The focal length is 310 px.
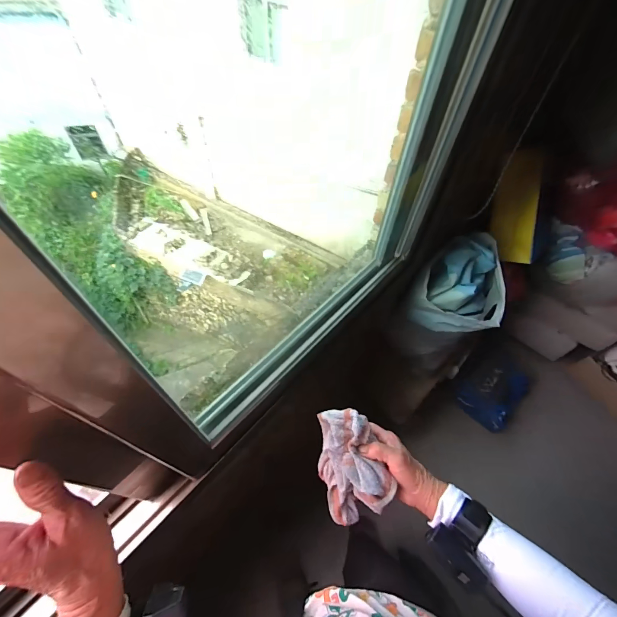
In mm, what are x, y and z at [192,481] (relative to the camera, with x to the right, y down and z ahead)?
(-187, 280, 497)

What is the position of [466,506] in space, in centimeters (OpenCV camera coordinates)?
(20.3, 25.5, 38.8)

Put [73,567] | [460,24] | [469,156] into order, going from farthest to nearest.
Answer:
[469,156]
[460,24]
[73,567]

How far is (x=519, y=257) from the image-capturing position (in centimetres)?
99.3

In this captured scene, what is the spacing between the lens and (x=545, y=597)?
311mm

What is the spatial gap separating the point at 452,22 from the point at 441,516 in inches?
24.17

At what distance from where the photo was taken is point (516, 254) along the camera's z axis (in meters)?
0.998

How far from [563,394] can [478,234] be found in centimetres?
110.3

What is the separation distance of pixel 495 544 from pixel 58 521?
17.45 inches

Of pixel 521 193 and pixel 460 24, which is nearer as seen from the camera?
pixel 460 24

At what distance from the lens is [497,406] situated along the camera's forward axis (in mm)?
1311

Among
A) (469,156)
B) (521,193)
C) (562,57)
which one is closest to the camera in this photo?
(562,57)

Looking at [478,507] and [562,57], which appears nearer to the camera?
[478,507]

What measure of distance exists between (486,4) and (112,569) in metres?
0.731

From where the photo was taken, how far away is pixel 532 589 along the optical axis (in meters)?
0.320

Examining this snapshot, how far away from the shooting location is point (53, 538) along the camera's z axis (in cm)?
22.3

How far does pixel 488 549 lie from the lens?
1.177 ft

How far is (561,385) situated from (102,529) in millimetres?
1815

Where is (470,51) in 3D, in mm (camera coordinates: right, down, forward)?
(223, -352, 437)

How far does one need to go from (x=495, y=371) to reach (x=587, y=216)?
2.255 feet

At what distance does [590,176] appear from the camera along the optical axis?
0.976 m

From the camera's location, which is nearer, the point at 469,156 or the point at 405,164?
the point at 405,164

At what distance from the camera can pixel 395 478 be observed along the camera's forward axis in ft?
1.383
